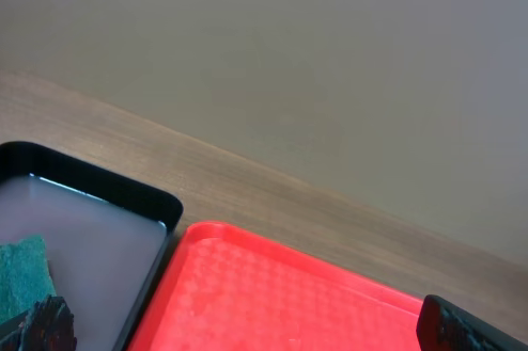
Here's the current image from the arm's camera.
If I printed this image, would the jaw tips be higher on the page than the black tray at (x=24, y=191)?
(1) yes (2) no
2
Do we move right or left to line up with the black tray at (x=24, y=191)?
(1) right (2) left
2
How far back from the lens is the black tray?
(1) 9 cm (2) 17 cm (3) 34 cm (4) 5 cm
3
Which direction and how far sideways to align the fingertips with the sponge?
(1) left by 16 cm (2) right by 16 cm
1
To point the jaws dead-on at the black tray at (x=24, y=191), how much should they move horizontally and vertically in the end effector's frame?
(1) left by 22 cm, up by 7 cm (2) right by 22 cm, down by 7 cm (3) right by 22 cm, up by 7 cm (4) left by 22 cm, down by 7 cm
4
